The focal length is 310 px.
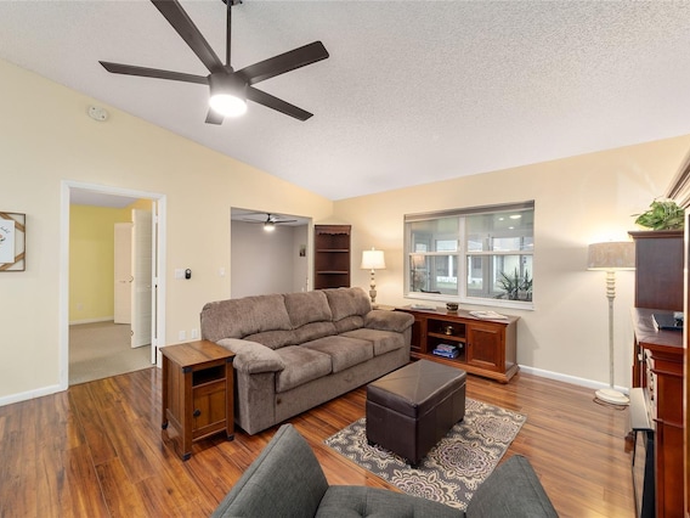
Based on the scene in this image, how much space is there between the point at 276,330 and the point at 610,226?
11.5ft

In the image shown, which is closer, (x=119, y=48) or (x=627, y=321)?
(x=119, y=48)

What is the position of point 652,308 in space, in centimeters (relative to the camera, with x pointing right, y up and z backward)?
(208, -33, -207)

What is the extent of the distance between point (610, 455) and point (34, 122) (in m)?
5.59

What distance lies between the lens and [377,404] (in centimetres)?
219

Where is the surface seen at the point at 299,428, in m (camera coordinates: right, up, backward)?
(-0.36, -1.35, -2.47)

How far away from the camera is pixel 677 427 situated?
44.5 inches

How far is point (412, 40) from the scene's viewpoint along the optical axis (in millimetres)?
2042

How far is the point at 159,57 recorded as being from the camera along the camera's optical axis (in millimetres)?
2576

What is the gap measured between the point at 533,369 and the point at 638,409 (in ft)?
6.63

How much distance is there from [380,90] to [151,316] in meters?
4.18

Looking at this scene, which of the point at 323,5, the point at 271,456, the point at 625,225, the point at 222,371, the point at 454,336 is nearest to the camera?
the point at 271,456

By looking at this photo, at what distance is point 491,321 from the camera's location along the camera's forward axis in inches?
134

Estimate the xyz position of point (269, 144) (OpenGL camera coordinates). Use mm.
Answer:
(-932, 1412, -3821)

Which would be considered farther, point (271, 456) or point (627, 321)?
point (627, 321)

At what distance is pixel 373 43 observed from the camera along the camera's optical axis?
6.91 ft

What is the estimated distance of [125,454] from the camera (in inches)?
83.8

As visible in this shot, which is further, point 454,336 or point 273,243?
point 273,243

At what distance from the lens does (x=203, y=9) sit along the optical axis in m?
2.06

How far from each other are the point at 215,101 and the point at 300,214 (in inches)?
131

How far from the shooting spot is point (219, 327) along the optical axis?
108 inches

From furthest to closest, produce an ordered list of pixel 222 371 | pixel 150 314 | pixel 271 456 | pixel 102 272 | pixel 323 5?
1. pixel 102 272
2. pixel 150 314
3. pixel 222 371
4. pixel 323 5
5. pixel 271 456

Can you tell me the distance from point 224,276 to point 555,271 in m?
4.13
